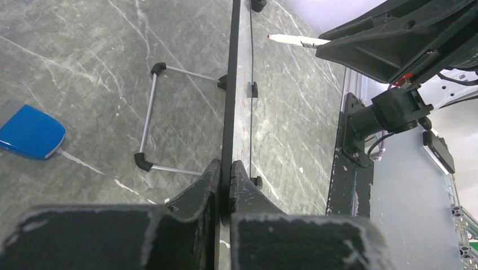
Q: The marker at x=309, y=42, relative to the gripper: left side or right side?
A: Confirmed: right.
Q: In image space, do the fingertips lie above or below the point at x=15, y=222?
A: The fingertips appear above the point at x=15, y=222 in the photo.
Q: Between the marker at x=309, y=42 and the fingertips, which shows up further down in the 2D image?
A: In the 2D image, the fingertips appear further down.
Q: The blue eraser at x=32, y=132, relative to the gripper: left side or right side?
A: Confirmed: left.
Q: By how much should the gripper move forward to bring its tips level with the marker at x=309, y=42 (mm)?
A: Around 149 mm to go.
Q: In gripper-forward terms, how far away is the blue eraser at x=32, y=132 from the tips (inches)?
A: Still 2.5 in.
